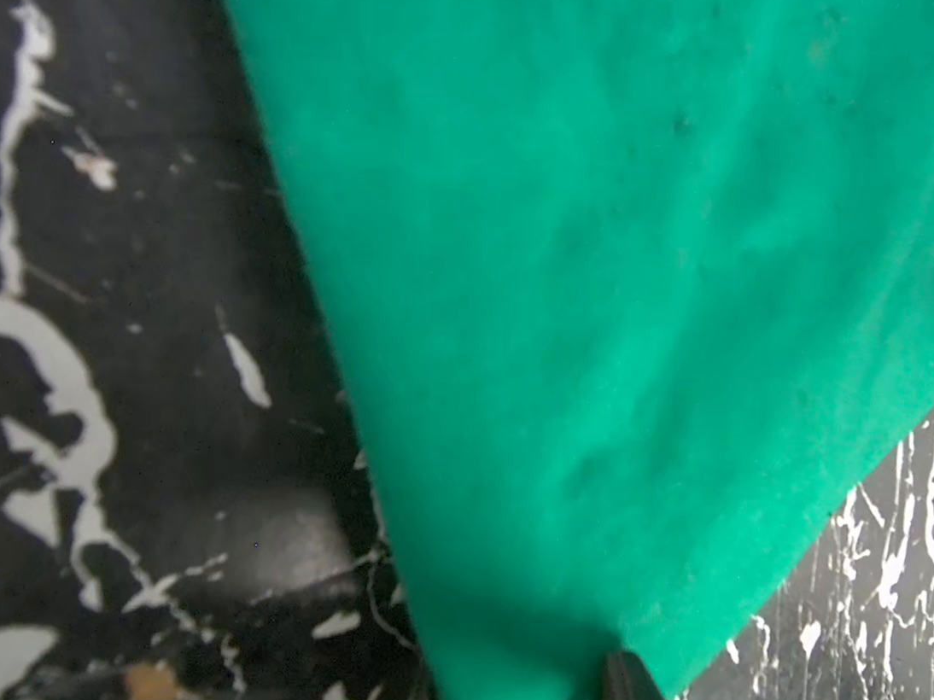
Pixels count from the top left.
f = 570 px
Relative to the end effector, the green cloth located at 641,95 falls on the right.
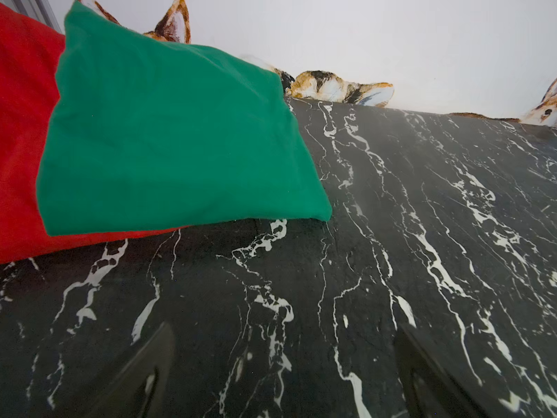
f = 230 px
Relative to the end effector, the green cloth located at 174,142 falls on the left.
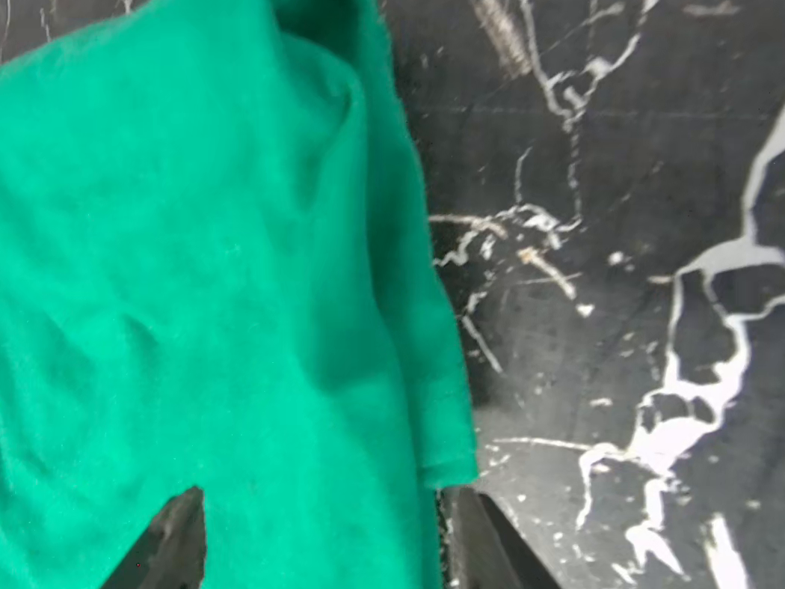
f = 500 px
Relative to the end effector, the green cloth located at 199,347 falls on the left.
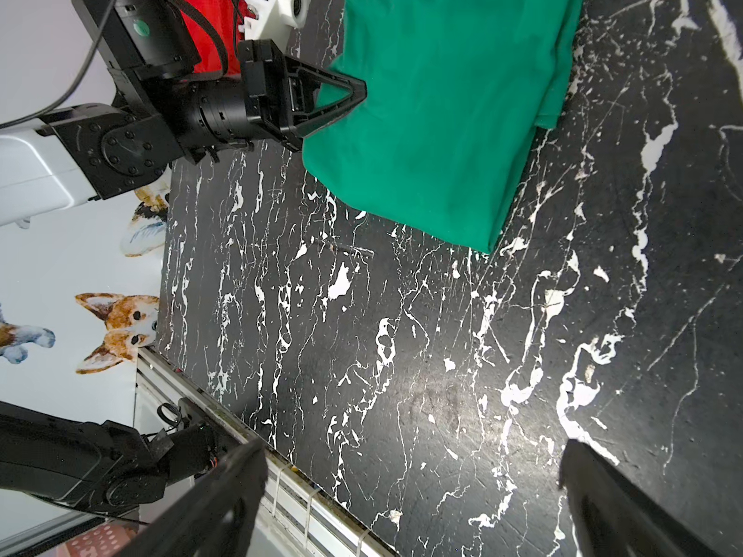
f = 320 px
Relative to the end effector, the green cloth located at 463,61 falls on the right.
